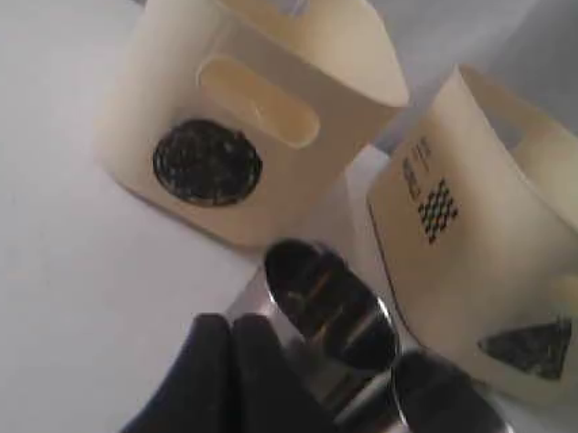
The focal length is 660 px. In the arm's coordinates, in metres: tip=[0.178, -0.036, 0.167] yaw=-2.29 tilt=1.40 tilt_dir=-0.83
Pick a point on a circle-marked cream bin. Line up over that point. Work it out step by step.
Circle-marked cream bin: pixel (242, 141)
Where the gripper would land: below the picture
Error right in the picture ≈ 0.069 m
Error up in the picture ≈ 0.278 m
Picture right, in the arm's axes = (cos(yaw), sin(yaw)) = (cos(-2.29), sin(-2.29)) = (-0.659, -0.752)
Picture up, in the arm's axes = (-sin(yaw), cos(yaw)) = (0.752, -0.659)
Move = error right * picture right + error up * picture up = 0.069 * (-0.659, -0.752) + 0.278 * (0.752, -0.659) = (0.164, -0.235) m
Target = tip + move = (0.178, -0.036) + (0.164, -0.235) = (0.342, -0.271) m
Distance to move = sqrt(0.164^2 + (-0.235)^2) = 0.287 m
Lined up before moving (within 0.02 m)? 0.287 >= 0.02, so no
